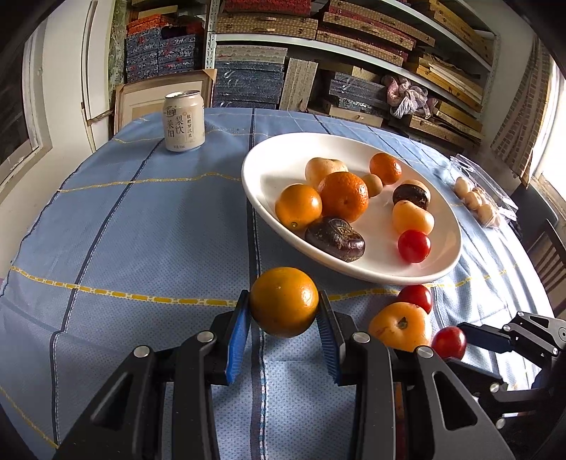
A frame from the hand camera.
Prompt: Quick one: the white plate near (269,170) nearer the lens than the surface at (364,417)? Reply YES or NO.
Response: NO

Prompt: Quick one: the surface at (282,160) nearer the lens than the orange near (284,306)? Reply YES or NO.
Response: NO

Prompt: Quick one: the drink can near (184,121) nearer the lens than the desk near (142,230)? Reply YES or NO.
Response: NO

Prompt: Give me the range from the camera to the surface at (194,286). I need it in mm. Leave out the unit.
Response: 148

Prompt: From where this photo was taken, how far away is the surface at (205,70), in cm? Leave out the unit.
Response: 84.0

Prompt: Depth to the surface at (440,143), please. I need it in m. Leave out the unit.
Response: 1.090

